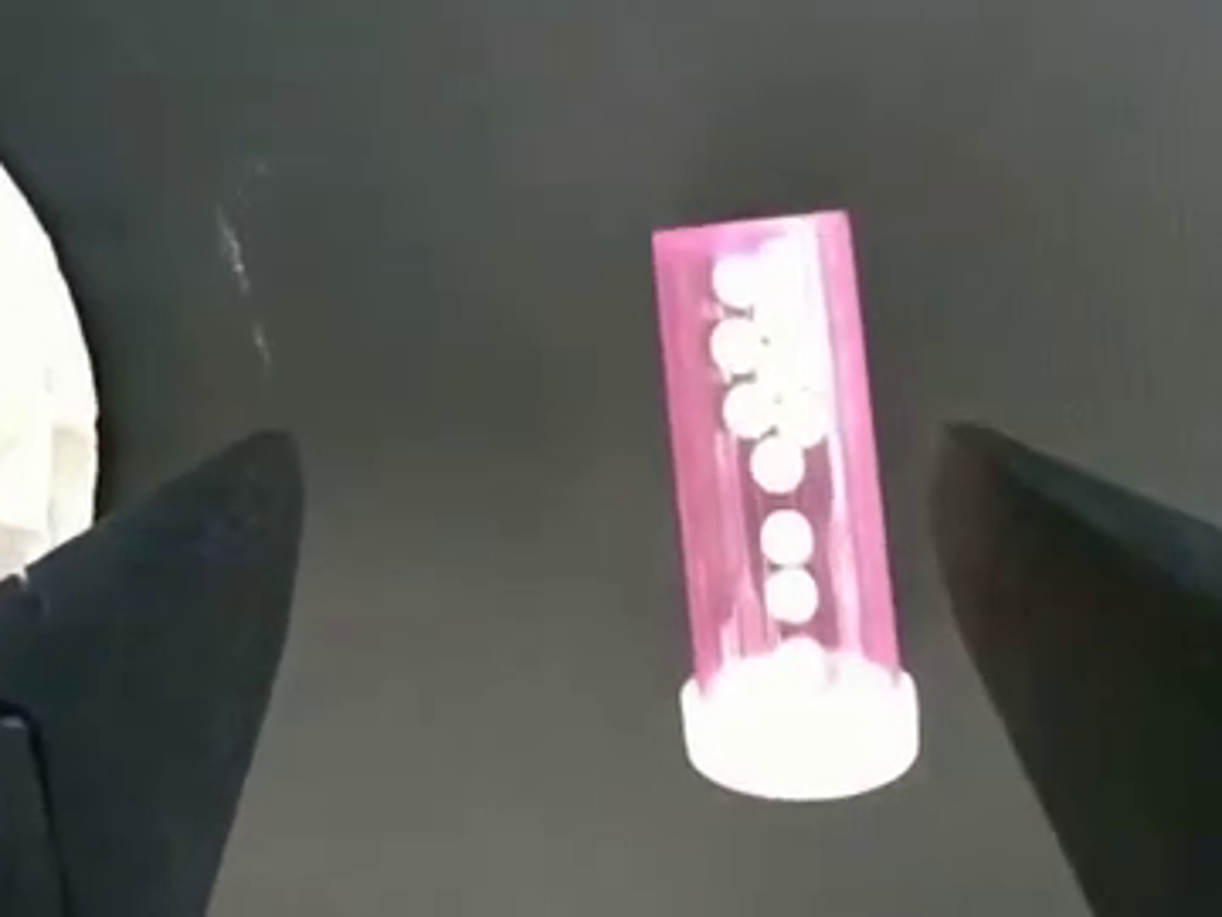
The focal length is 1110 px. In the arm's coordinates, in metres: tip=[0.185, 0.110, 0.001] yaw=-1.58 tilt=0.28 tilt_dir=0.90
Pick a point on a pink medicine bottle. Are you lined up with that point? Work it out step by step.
Pink medicine bottle: at (792, 494)
Spot straight below the gripper: (659, 454)
Gap right in the image ≈ 0.014 m
Gap up in the image ≈ 0.004 m
Image right, in the arm's axes = (cos(yaw), sin(yaw)) = (cos(-1.58), sin(-1.58)) = (-0.009, -1.000)
Image up, in the arm's axes = (-sin(yaw), cos(yaw)) = (1.000, -0.009)
Move = gap right × image right + gap up × image up = 0.014 × (-0.009, -1.000) + 0.004 × (1.000, -0.009) = (0.004, -0.014) m
Target = tip + move = (0.185, 0.110) + (0.004, -0.014) = (0.189, 0.096) m
Distance to move = √(0.004² + (-0.014)²) = 0.015 m
Lined up (within 0.02 m)? 0.015 < 0.02, so yes
